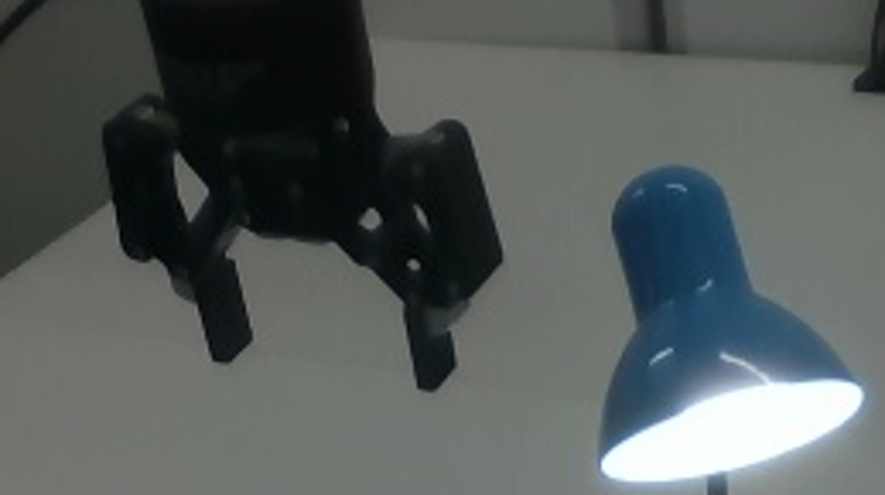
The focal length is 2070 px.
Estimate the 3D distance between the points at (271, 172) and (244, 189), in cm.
1.2
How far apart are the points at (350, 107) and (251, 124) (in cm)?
3.6
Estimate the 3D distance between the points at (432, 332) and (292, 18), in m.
0.132
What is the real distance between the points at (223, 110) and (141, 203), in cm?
8.9
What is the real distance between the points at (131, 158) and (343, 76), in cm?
10.4
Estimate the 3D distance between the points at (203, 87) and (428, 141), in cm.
8.0
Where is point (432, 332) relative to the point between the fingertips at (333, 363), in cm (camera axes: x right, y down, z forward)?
4.2, -0.9, -3.9
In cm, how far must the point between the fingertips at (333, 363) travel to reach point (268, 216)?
7.1
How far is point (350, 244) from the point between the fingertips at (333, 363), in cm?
7.4
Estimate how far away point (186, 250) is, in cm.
79.3
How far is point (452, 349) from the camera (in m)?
0.782
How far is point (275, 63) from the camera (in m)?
0.704
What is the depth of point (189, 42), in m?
0.703
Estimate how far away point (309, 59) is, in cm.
70.8
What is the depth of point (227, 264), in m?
0.815
